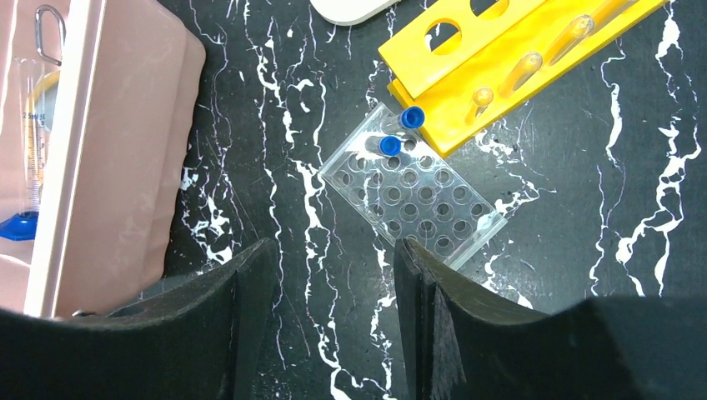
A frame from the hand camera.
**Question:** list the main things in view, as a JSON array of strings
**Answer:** ["pink bin", "graduated cylinder with blue base", "clear rack with holes", "blue-topped tubes", "yellow rack", "clear tubes", "white object at top edge", "black gripper fingers"]

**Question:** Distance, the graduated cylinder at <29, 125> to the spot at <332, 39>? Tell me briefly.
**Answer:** I'd say 0.306 m.

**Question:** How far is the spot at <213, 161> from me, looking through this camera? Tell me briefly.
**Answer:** 0.347 m from the camera.

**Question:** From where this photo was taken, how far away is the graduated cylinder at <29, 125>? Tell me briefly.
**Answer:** The graduated cylinder at <29, 125> sits about 0.348 m away.

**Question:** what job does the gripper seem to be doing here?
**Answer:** Sorting or racking lab tubes

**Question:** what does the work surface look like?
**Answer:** It's a black marble-look surface with white veins.

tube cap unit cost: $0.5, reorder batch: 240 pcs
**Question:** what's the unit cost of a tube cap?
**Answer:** A tube cap costs $0.5 per unit.

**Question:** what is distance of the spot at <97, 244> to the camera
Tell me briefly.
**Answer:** Roughly 0.255 m.

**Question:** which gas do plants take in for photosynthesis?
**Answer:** Carbon dioxide

